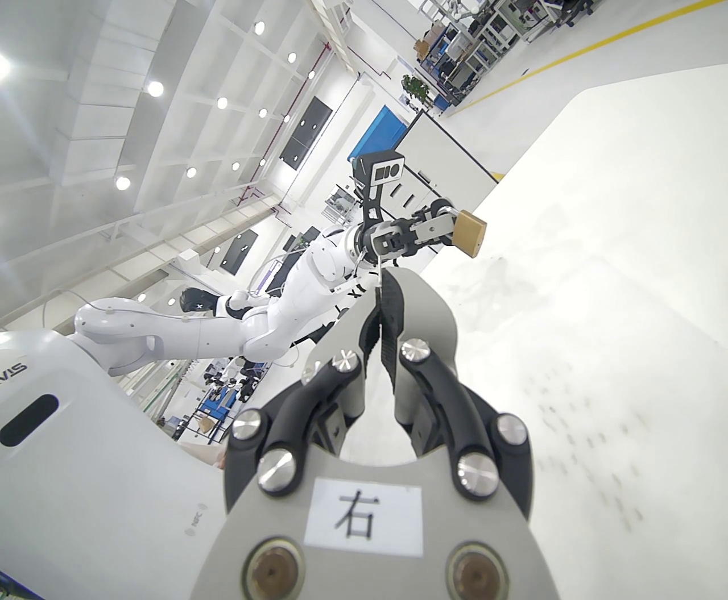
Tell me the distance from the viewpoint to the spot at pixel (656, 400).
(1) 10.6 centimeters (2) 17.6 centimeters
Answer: 2
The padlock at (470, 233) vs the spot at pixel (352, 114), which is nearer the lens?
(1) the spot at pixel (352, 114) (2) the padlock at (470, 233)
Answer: 2
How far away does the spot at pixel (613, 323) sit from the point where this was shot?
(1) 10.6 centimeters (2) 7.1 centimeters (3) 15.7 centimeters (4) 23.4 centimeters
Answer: 4
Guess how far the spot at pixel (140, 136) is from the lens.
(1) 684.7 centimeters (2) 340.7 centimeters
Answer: 2
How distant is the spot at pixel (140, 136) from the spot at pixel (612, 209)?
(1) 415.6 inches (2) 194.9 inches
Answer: 2
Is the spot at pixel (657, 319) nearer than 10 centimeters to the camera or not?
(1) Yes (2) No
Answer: 2
